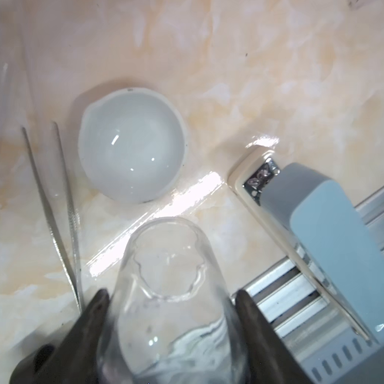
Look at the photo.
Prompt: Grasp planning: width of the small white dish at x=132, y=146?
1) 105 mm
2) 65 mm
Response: 2

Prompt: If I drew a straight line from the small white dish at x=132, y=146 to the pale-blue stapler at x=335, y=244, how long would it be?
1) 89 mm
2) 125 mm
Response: 2

